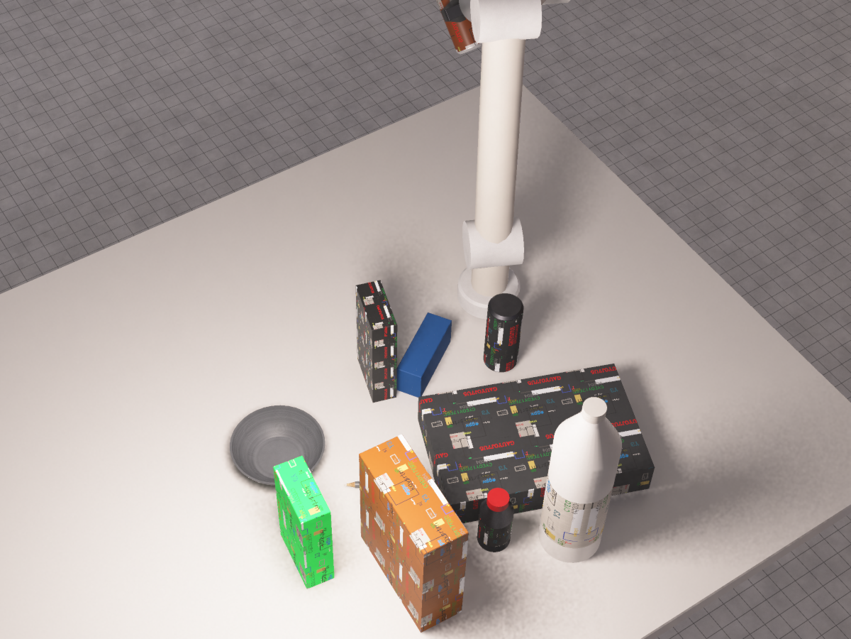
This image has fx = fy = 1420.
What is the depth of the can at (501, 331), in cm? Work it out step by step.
True size ≈ 5.1 cm
Edge pixels: (486, 330), (520, 334)
Apparent size = √((520 - 486)² + (334 - 330)²) = 34 px
Depth = focal length × true size / apparent size = 1420 × 5.1 / 34 = 213.0 cm
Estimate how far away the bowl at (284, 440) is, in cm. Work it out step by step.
True size ≈ 13.5 cm
Edge pixels: (233, 459), (320, 427)
Apparent size = √((320 - 233)² + (459 - 427)²) = 93 px
Depth = focal length × true size / apparent size = 1420 × 13.5 / 93 = 206.1 cm
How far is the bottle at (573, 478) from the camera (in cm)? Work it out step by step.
True size ≈ 8.4 cm
Edge pixels: (548, 474), (613, 485)
Apparent size = √((613 - 548)² + (485 - 474)²) = 66 px
Depth = focal length × true size / apparent size = 1420 × 8.4 / 66 = 180.7 cm
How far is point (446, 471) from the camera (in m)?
1.997
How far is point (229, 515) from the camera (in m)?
2.011
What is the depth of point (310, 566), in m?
1.897
